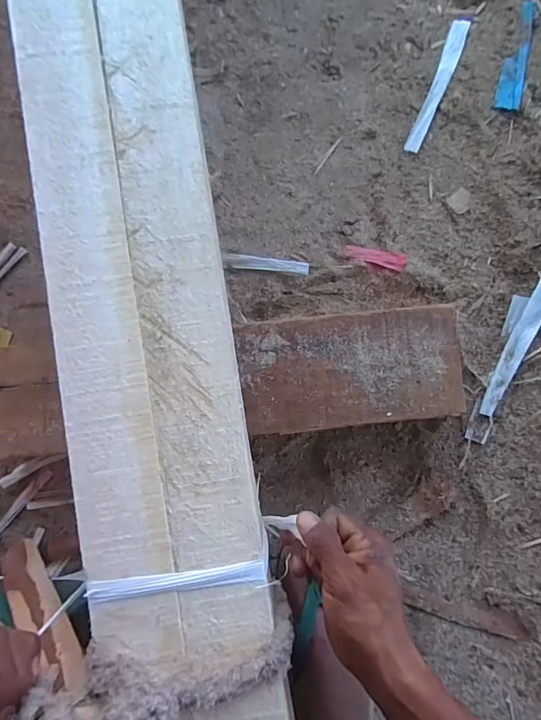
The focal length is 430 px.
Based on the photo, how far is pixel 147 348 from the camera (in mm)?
313

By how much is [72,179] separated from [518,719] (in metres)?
0.745

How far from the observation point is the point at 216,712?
29.4cm

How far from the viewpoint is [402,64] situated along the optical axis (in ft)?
1.861

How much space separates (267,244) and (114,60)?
0.876ft

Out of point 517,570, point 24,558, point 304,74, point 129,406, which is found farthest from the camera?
point 304,74

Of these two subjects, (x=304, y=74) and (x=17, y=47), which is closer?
(x=17, y=47)

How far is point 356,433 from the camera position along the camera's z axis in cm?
54.6

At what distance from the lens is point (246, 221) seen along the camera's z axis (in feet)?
1.842

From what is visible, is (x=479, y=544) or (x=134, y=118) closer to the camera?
(x=134, y=118)

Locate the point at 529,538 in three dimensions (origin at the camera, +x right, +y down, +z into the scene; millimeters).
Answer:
(315, 217, 524)

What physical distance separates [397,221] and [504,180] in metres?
0.134

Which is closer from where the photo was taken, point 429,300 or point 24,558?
point 24,558

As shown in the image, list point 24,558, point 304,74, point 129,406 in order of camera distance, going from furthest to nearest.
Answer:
point 304,74
point 24,558
point 129,406

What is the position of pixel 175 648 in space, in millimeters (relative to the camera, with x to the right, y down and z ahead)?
(-66, 200, 298)

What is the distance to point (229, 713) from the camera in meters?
0.295

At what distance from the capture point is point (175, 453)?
0.308 metres

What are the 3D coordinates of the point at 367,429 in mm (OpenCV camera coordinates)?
(122, 87, 544)

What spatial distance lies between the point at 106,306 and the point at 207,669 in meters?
0.262

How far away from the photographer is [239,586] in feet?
0.996

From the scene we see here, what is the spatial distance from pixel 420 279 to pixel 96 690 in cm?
50.2

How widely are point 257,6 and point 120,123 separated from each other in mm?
408

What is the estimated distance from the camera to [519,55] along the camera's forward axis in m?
0.542
